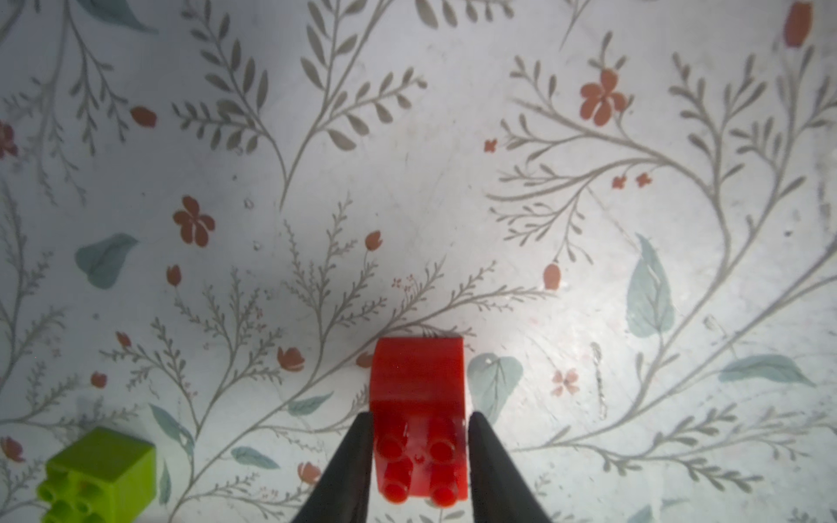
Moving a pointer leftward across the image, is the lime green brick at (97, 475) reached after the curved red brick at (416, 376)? Yes
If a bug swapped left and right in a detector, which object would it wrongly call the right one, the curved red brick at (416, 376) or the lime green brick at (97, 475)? The lime green brick
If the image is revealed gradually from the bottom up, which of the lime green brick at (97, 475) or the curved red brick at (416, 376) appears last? The curved red brick
